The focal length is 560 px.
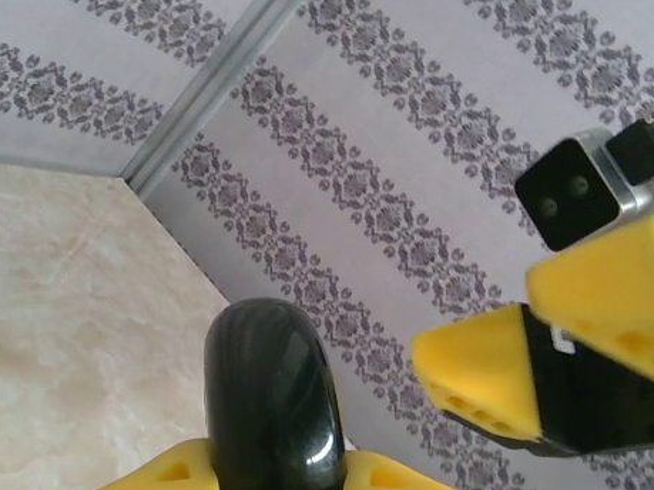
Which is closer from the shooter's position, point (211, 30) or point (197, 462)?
point (197, 462)

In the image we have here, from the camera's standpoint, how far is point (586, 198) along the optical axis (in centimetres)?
24.4

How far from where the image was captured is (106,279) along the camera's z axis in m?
0.525

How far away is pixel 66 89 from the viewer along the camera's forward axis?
589 mm

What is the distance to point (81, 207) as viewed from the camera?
593mm

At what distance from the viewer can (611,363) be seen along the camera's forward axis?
230 mm

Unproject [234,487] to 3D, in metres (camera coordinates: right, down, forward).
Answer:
(-0.012, 0.032, 0.072)

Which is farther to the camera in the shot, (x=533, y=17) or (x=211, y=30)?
(x=211, y=30)

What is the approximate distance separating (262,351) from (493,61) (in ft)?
2.140

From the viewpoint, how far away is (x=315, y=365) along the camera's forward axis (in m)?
0.084

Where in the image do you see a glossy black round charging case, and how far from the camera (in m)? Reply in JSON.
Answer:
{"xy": [271, 429], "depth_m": 0.074}

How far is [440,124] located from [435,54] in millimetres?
82

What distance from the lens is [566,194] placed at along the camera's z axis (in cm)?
25.1

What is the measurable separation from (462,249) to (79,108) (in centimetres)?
47.1

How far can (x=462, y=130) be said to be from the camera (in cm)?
67.4

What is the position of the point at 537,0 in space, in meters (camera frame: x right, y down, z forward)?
(0.230, -0.267, 0.648)

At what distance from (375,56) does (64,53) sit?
1.170ft

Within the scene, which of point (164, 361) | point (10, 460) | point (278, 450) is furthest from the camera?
point (164, 361)
